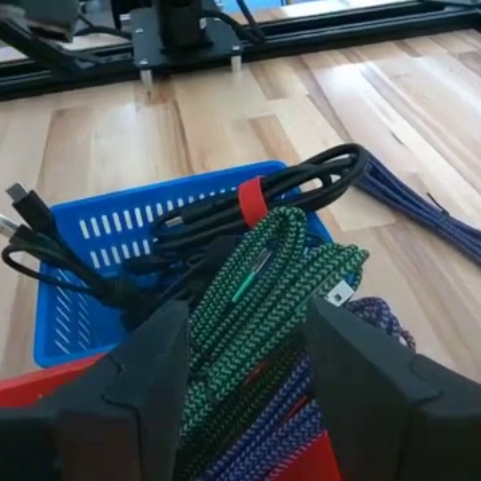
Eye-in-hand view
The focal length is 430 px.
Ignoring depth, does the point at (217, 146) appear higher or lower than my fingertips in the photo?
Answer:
higher
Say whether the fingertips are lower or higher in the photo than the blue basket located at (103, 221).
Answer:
lower
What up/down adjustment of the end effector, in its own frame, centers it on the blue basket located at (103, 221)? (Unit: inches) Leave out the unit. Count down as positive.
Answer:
1.0
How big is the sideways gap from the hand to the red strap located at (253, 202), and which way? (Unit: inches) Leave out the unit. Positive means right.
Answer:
0.5
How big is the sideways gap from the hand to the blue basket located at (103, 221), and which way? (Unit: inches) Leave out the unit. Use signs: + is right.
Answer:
-3.0
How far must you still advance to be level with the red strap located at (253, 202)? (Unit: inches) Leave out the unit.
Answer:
4.9
